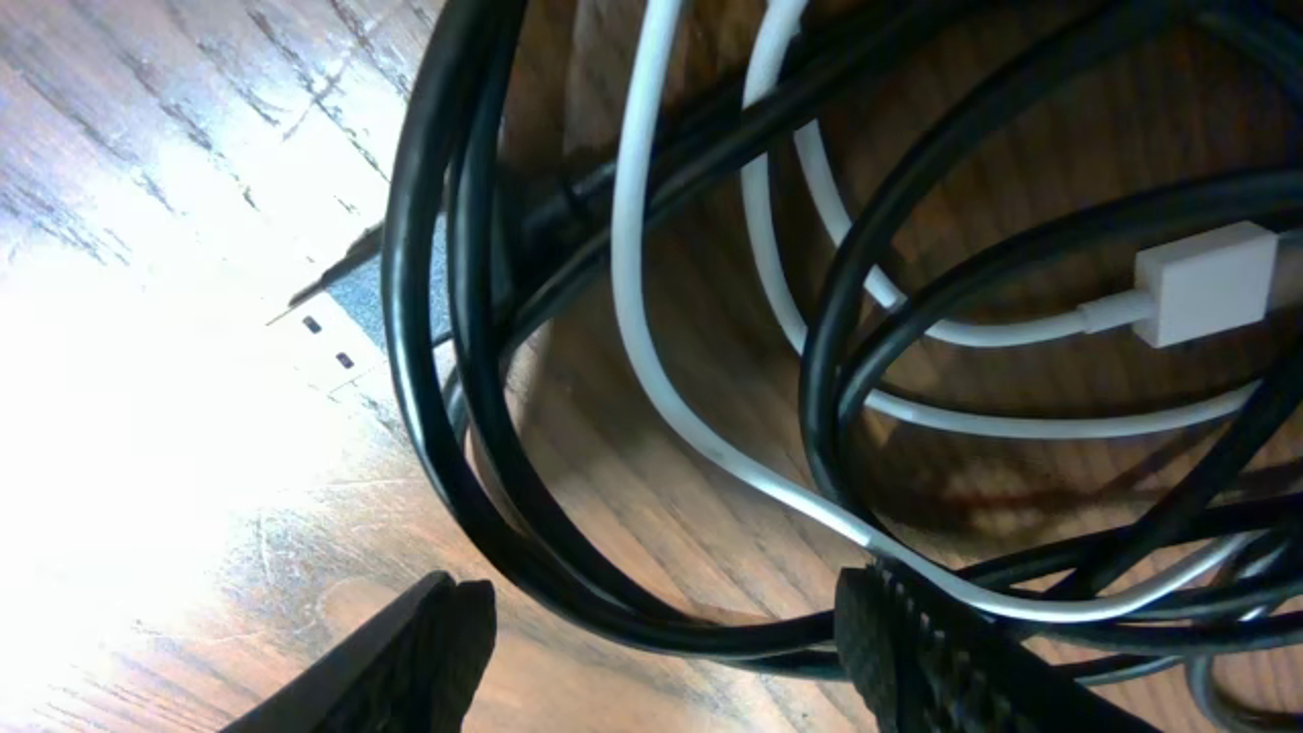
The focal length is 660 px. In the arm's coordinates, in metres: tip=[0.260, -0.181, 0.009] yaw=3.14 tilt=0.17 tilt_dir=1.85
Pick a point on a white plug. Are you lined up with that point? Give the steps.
White plug: pixel (1206, 273)
Where the gripper would land: (645, 499)
Offset right in the picture: about 0.073 m
Offset up in the picture: about 0.044 m
Picture right, in the arm's axes = (cos(yaw), sin(yaw)) = (cos(3.14), sin(3.14)) = (-1.000, 0.002)
Picture up, in the arm's axes = (-sin(yaw), cos(yaw)) = (-0.002, -1.000)
Move = offset right * picture right + offset up * picture up = 0.073 * (-1.000, 0.002) + 0.044 * (-0.002, -1.000) = (-0.073, -0.044) m
Target = tip + move = (0.260, -0.181) + (-0.073, -0.044) = (0.187, -0.225) m
Length of the move = sqrt((-0.073)^2 + (-0.044)^2) = 0.085 m
Lined up (within 0.02 m)? 0.085 >= 0.02, so no
